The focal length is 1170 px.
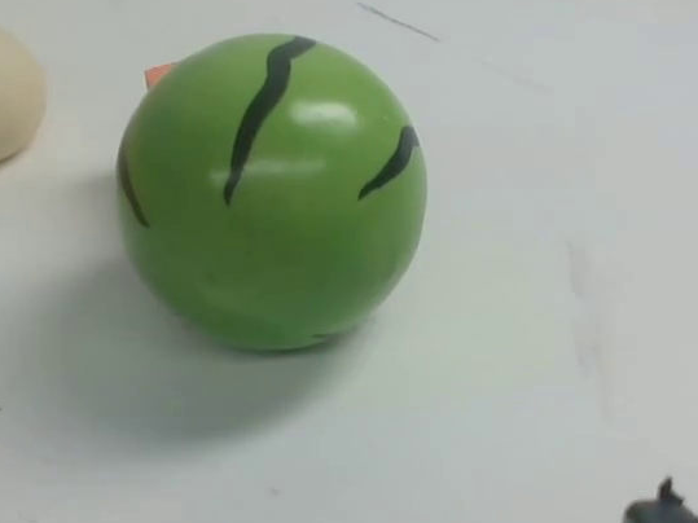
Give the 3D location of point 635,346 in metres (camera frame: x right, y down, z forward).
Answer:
(0.071, 0.021, 0.296)

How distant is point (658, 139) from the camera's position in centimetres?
36.1

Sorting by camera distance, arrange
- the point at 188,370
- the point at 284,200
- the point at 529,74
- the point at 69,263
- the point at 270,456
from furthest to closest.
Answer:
the point at 529,74
the point at 69,263
the point at 188,370
the point at 270,456
the point at 284,200

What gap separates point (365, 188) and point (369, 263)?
0.057 feet

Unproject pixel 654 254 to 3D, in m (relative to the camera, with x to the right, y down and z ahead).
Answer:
(0.083, -0.002, 0.322)

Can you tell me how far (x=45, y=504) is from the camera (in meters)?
0.263

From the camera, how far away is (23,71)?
0.355m

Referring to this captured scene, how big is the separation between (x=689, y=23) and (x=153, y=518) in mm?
260

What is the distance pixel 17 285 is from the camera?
0.319m

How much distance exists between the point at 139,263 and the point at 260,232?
38 mm

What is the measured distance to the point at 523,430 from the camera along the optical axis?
10.89 inches

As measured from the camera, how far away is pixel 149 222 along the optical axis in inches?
10.24

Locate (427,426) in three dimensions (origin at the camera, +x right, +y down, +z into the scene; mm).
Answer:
(19, 39, 278)

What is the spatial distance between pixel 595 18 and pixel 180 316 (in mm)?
210

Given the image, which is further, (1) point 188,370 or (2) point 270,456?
(1) point 188,370

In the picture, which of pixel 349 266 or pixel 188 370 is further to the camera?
pixel 188 370

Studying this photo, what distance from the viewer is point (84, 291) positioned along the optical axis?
317 mm

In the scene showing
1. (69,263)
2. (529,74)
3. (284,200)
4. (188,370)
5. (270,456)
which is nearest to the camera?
(284,200)

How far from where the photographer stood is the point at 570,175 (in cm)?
35.0

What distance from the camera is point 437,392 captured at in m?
0.286

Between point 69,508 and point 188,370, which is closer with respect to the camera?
point 69,508

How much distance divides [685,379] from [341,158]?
10.3 cm

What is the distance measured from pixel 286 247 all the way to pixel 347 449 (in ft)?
0.172
